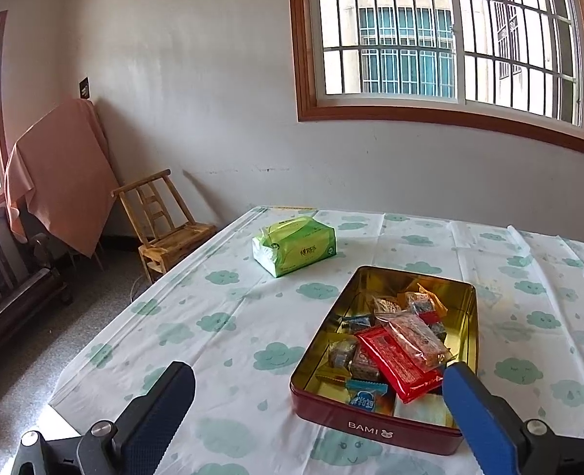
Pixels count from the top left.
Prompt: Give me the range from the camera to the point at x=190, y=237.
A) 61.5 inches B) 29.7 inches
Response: A)

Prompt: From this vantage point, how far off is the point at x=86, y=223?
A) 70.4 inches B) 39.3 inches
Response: A)

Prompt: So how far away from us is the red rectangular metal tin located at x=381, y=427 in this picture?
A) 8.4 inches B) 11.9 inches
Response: A)

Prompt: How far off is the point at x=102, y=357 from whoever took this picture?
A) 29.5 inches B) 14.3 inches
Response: B)

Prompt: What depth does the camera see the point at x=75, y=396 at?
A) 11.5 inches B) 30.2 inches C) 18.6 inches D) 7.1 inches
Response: A)

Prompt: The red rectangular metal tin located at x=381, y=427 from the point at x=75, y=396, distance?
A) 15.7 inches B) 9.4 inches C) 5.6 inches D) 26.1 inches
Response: A)

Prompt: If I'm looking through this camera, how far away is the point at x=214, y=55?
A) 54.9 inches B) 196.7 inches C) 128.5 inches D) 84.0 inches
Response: A)

